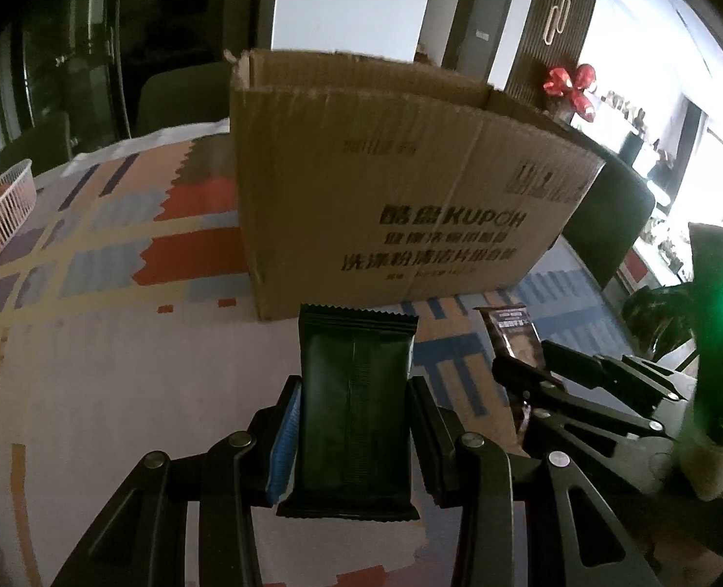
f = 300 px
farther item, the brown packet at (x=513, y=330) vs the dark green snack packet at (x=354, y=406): the brown packet
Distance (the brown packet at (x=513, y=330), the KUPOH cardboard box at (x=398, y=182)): 123 mm
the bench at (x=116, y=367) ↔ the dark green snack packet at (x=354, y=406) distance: 174 mm
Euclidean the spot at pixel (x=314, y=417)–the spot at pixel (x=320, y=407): 4 mm
